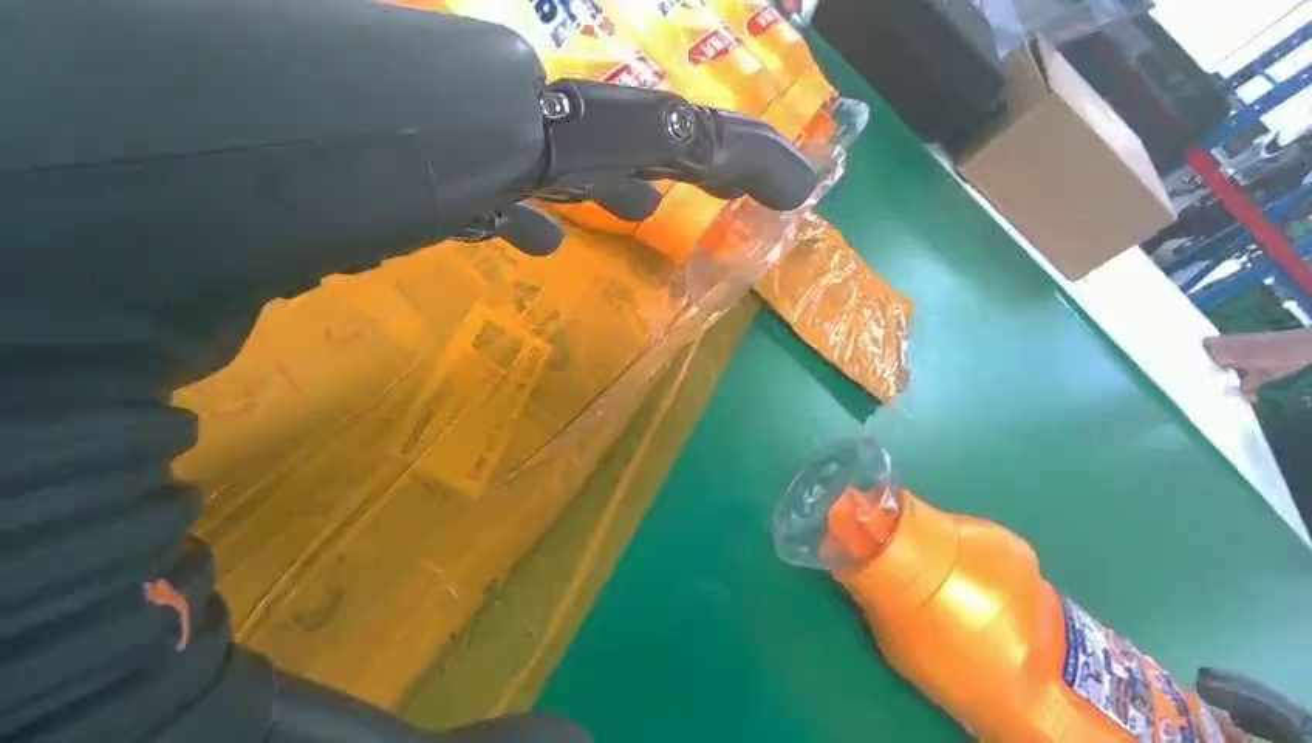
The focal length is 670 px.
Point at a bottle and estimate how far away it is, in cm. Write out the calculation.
Pixel: (1035, 677)
Edges: (929, 697), (1040, 574)
Size in pixels = sqrt((1040 - 929)**2 + (697 - 574)**2) = 166 px
Actual size ~ 6.8 cm
Depth = focal length * actual size / size in pixels = 670 * 6.8 / 166 = 27.4 cm
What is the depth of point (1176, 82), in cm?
135.0
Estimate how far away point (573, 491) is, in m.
0.248
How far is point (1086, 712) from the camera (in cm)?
25.2
